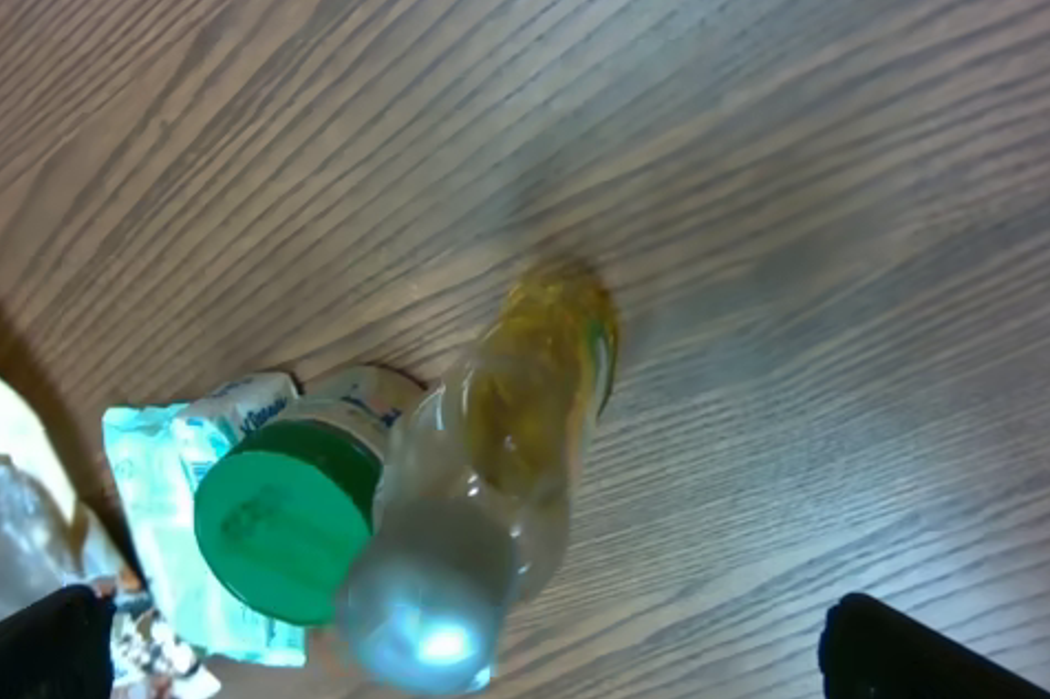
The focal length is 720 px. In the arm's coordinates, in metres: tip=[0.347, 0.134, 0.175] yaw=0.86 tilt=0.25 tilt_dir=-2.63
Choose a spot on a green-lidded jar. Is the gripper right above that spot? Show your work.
Green-lidded jar: pixel (285, 490)
Going straight down, the gripper lands at: (578, 368)
Error right in the image ≈ -0.089 m
Error up in the image ≈ -0.049 m
Image right, in the arm's axes = (cos(yaw), sin(yaw)) = (cos(0.86), sin(0.86)) = (0.652, 0.758)
Image up, in the arm's axes = (-sin(yaw), cos(yaw)) = (-0.758, 0.652)
Move = error right × image right + error up × image up = -0.089 × (0.652, 0.758) + (-0.049) × (-0.758, 0.652) = (-0.021, -0.099) m
Target = tip + move = (0.347, 0.134) + (-0.021, -0.099) = (0.326, 0.035) m
Distance to move = √((-0.021)² + (-0.099)²) = 0.101 m
Lined up (within 0.02 m)? 0.101 ≥ 0.02, so no
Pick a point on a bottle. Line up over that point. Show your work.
Bottle: pixel (468, 545)
Going straight down, the gripper lands at: (578, 368)
Error right in the image ≈ -0.010 m
Error up in the image ≈ -0.010 m
Image right, in the arm's axes = (cos(yaw), sin(yaw)) = (cos(0.86), sin(0.86)) = (0.652, 0.758)
Image up, in the arm's axes = (-sin(yaw), cos(yaw)) = (-0.758, 0.652)
Move = error right × image right + error up × image up = -0.010 × (0.652, 0.758) + (-0.010) × (-0.758, 0.652) = (0.001, -0.014) m
Target = tip + move = (0.347, 0.134) + (0.001, -0.014) = (0.348, 0.120) m
Distance to move = √(0.001² + (-0.014)²) = 0.014 m
Already lined up (within 0.02 m)? 0.014 < 0.02, so yes
